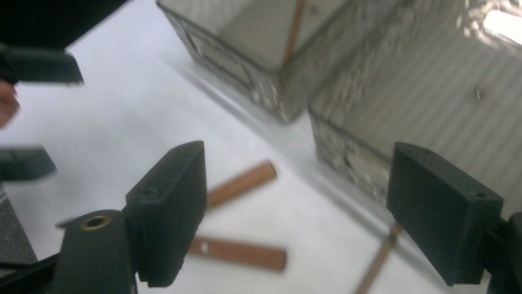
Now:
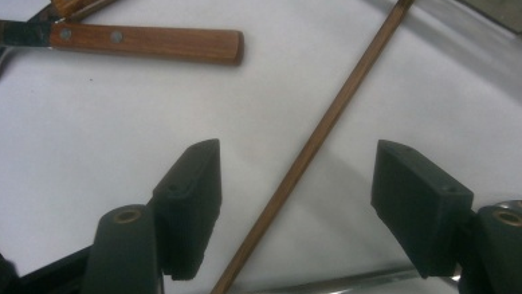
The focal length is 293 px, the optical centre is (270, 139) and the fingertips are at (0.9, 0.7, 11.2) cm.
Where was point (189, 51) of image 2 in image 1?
[251, 262]
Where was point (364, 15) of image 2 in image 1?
[366, 240]
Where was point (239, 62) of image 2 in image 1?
[283, 269]
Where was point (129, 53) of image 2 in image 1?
[211, 256]
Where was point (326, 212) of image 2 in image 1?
out of view
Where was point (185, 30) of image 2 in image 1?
[249, 246]
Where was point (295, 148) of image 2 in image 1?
out of view
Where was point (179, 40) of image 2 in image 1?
[245, 253]
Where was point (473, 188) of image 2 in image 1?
out of view
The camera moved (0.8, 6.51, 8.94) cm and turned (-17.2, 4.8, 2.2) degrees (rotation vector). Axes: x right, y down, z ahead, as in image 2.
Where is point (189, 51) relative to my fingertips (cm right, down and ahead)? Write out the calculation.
Same point in image 1: (251, 262)
Lens distortion: small
With the camera's turn undone = (251, 262) rotated by (17.2, -4.8, -2.2) degrees = (231, 169)
Shift in y = 169 - 51 = 118 px
Pixels from centre = 169 - 139 = 30 px
Depth = (focal length · move down - pixels from centre · move ahead) / shift = (293 · 6.51 - 30 · 8.94) / 118 = (1907.43 - 268.2) / 118 = 1639.23 / 118 = 13.9 cm
Right of the camera = (x - centre x) · depth / focal length = (189 - 270) · 13.9 / 293 = -3.8 cm
Down from the camera = (y - centre y) · depth / focal length = (51 - 139) · 13.9 / 293 = -4.2 cm
Offset = (right, down, depth) - fingertips = (-3.8, -4.2, 13.9) - (0.9, 0.7, 11.2) = (-4.7, -4.9, 2.7) cm
Between the fingers? no
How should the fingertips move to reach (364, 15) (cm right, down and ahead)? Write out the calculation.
Same point in image 1: (366, 240)
Lens distortion: small
With the camera's turn undone = (366, 240) rotated by (17.2, -4.8, -2.2) degrees = (337, 144)
Shift in y = 144 - 15 = 129 px
Pixels from centre = 144 - 139 = 5 px
Depth = (focal length · move down - pixels from centre · move ahead) / shift = (293 · 6.51 - 5 · 8.94) / 129 = (1907.43 - 44.7) / 129 = 1862.73 / 129 = 14.4 cm
Right of the camera = (x - centre x) · depth / focal length = (364 - 270) · 14.4 / 293 = 4.6 cm
Down from the camera = (y - centre y) · depth / focal length = (15 - 139) · 14.4 / 293 = -6.1 cm
Offset = (right, down, depth) - fingertips = (4.6, -6.1, 14.4) - (0.9, 0.7, 11.2) = (3.7, -6.8, 3.2) cm
Between the fingers? no
